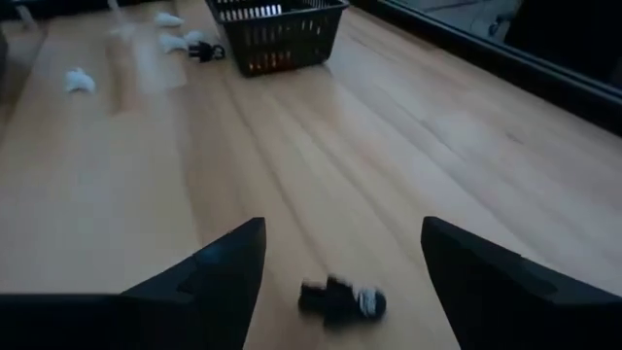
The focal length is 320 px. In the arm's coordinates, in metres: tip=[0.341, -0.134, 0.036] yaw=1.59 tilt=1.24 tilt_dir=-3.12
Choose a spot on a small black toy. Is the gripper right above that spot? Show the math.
Small black toy: pixel (348, 306)
Spot straight below the gripper: (336, 292)
Offset right in the image ≈ 0.005 m
Offset up in the image ≈ -0.005 m
Image right, in the arm's axes = (cos(yaw), sin(yaw)) = (cos(1.59), sin(1.59)) = (-0.019, 1.000)
Image up, in the arm's axes = (-sin(yaw), cos(yaw)) = (-1.000, -0.019)
Move = offset right × image right + offset up × image up = 0.005 × (-0.019, 1.000) + (-0.005) × (-1.000, -0.019) = (0.005, 0.005) m
New position = tip + move = (0.341, -0.134) + (0.005, 0.005) = (0.346, -0.129) m
Length of the move = √(0.005² + 0.005²) = 0.007 m
Lined up (within 0.02 m)? 0.007 < 0.02, so yes
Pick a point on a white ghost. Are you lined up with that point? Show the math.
White ghost: pixel (79, 82)
Spot straight below the gripper: (336, 292)
Offset right in the image ≈ -0.224 m
Offset up in the image ≈ 0.206 m
Image right, in the arm's axes = (cos(yaw), sin(yaw)) = (cos(1.59), sin(1.59)) = (-0.019, 1.000)
Image up, in the arm's axes = (-sin(yaw), cos(yaw)) = (-1.000, -0.019)
Move = offset right × image right + offset up × image up = -0.224 × (-0.019, 1.000) + 0.206 × (-1.000, -0.019) = (-0.202, -0.228) m
New position = tip + move = (0.341, -0.134) + (-0.202, -0.228) = (0.139, -0.362) m
Length of the move = √((-0.202)² + (-0.228)²) = 0.305 m
Lined up (within 0.02 m)? 0.305 ≥ 0.02, so no
